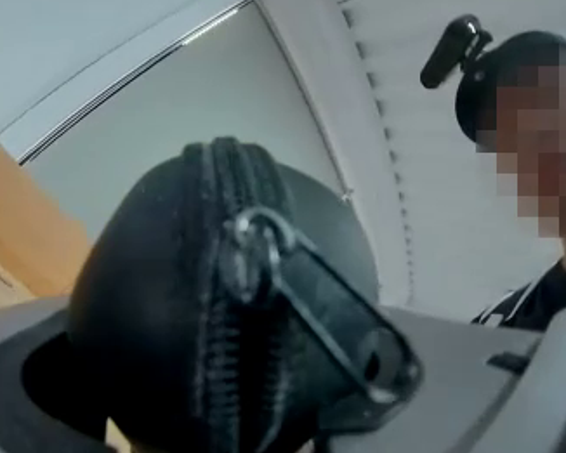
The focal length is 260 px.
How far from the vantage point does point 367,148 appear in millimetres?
2036

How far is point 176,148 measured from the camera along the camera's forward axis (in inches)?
41.81

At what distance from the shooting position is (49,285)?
647 millimetres

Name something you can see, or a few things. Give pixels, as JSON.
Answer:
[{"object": "black zipped fabric glasses case", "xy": [164, 276]}]

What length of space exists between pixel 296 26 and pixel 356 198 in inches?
61.05

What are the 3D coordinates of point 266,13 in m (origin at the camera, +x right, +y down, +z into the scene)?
(-0.018, -1.292, 1.287)

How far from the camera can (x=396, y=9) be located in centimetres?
125.6

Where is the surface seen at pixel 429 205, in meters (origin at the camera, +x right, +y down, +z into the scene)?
(1.387, -0.145, 2.489)

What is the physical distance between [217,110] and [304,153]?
0.81 meters

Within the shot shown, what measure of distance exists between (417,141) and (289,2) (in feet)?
4.66

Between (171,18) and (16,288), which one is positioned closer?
(16,288)

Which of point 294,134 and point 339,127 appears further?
point 339,127

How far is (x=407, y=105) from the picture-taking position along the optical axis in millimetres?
1811

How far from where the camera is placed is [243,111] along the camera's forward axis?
131.9 cm

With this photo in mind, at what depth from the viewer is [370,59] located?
1.64 meters

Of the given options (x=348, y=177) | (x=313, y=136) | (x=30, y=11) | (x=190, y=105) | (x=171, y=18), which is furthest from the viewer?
(x=348, y=177)

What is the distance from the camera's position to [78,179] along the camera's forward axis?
2.523 ft

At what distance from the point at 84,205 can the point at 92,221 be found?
7.5 cm
